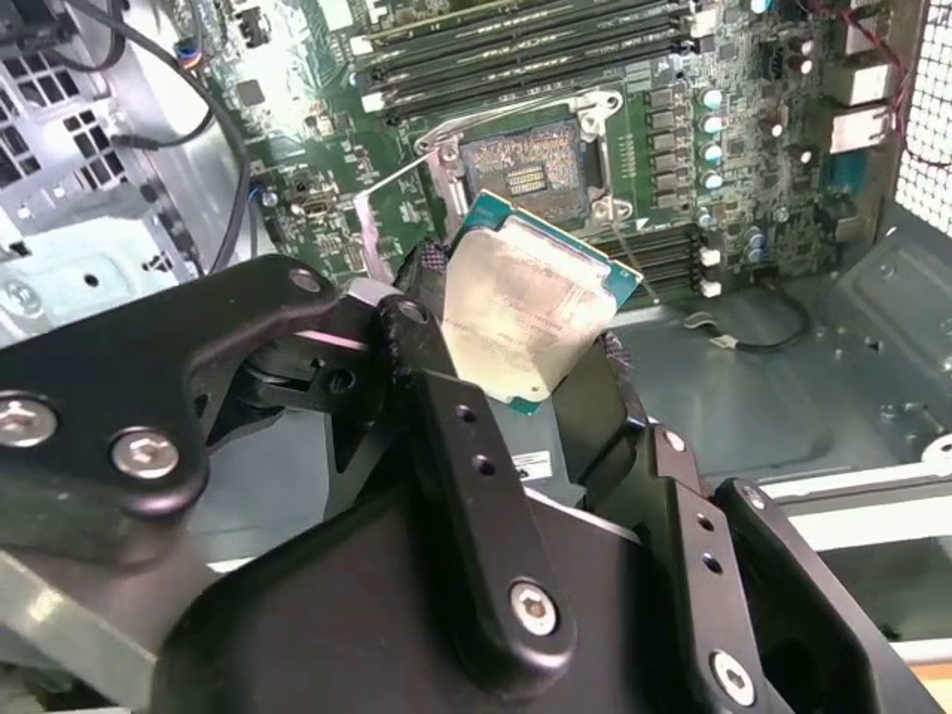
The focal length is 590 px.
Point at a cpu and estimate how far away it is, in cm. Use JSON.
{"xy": [524, 320], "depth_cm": 14.6}
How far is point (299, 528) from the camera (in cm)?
26.3
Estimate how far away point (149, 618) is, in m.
0.056
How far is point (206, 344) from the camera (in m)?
0.078
